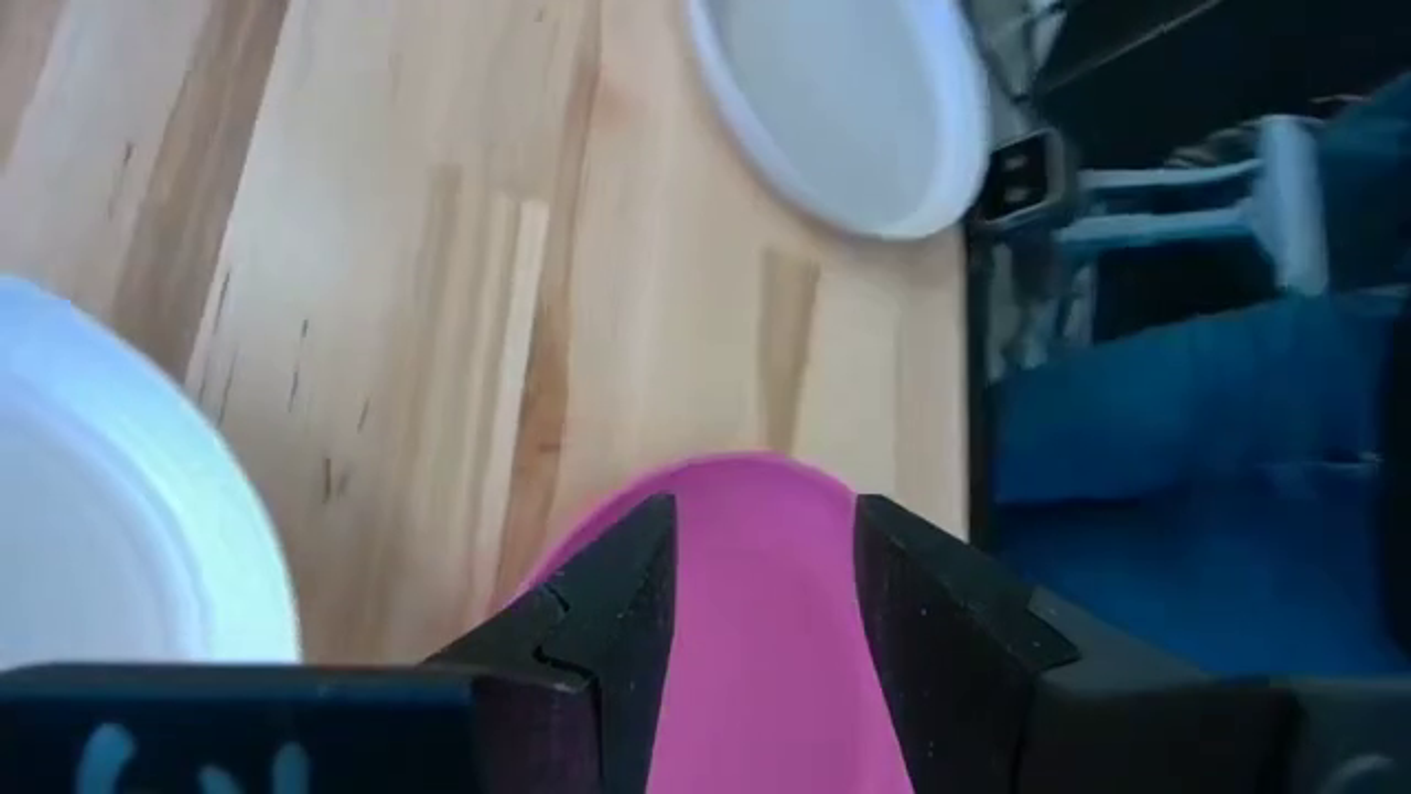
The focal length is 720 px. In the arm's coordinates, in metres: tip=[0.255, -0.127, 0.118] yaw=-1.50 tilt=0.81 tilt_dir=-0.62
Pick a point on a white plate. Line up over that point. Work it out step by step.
White plate: at (144, 576)
Going straight down, the gripper lands at: (498, 554)
Error right in the image ≈ -0.086 m
Error up in the image ≈ -0.007 m
Image right, in the arm's axes = (cos(yaw), sin(yaw)) = (cos(-1.50), sin(-1.50)) = (0.071, -0.997)
Image up, in the arm's axes = (-sin(yaw), cos(yaw)) = (0.997, 0.071)
Move = error right × image right + error up × image up = -0.086 × (0.071, -0.997) + (-0.007) × (0.997, 0.071) = (-0.013, 0.085) m
New position = tip + move = (0.255, -0.127) + (-0.013, 0.085) = (0.242, -0.042) m
Distance to move = √((-0.013)² + 0.085²) = 0.086 m
Lined up before moving (within 0.02 m)? 0.086 ≥ 0.02, so no
